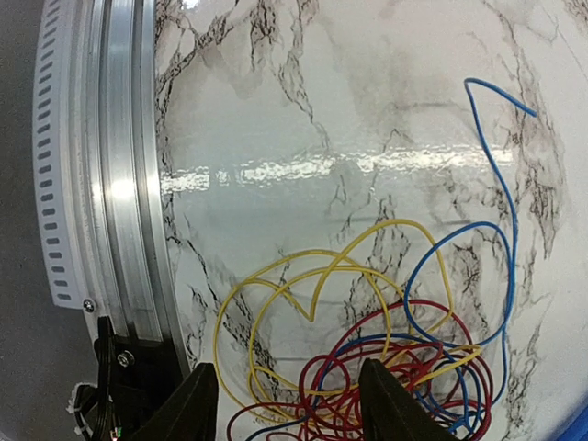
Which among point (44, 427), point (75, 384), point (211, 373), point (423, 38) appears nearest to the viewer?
point (211, 373)

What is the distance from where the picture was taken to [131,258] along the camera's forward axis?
0.180 metres

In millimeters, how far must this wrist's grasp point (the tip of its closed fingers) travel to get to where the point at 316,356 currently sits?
74

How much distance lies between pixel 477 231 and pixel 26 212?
0.314 metres

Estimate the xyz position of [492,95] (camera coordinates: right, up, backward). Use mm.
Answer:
(105, 63, -129)

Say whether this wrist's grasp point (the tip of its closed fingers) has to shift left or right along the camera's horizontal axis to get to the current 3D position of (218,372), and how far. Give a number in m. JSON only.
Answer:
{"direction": "left", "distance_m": 0.042}

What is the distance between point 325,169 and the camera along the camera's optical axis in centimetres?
15.0

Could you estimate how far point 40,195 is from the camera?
0.633ft

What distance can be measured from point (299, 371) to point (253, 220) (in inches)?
3.51

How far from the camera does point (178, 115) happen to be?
16.0 centimetres

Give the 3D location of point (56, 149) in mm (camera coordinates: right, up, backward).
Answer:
(-166, 50, -185)

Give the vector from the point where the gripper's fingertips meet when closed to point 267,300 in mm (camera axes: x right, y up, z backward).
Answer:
(-10, 10, -65)

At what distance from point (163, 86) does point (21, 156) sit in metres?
0.154

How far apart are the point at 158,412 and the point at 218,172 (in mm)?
120

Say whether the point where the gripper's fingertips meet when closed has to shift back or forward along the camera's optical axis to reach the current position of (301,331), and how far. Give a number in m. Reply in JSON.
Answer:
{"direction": "forward", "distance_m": 0.068}

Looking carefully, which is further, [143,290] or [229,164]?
[143,290]

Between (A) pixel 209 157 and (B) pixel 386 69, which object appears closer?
(B) pixel 386 69

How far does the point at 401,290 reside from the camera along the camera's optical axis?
146mm

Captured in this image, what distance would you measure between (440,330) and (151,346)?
177 mm

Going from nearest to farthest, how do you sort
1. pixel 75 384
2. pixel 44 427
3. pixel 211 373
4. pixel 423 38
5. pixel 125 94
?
pixel 211 373
pixel 423 38
pixel 125 94
pixel 75 384
pixel 44 427

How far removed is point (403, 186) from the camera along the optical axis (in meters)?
0.144

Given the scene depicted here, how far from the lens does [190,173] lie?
16.3 centimetres

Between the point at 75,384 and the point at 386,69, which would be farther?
the point at 75,384

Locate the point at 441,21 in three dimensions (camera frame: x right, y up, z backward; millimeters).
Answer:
(81, 102, -129)

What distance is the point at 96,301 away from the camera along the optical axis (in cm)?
19.1

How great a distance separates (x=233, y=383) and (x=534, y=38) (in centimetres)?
26.9

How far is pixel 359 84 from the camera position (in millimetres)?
142
